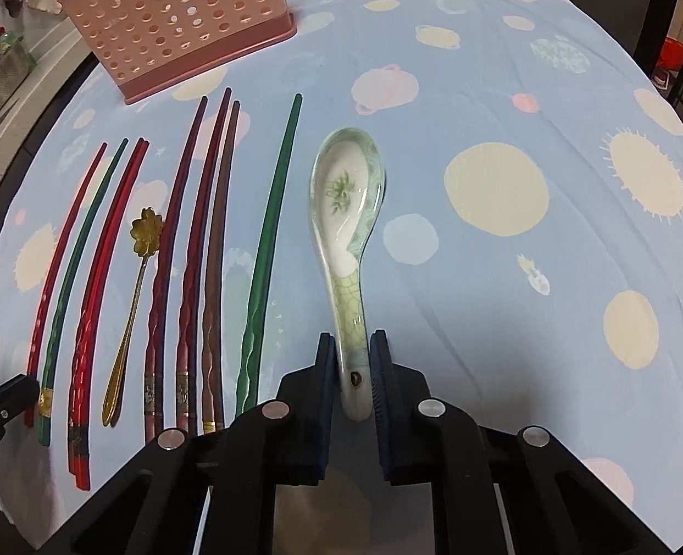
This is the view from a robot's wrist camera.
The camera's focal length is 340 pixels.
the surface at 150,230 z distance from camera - 0.166 m
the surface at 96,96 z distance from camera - 0.292 m
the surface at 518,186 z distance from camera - 0.142 m
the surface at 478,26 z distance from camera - 0.203 m
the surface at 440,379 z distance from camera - 0.118 m
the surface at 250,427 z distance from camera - 0.073 m
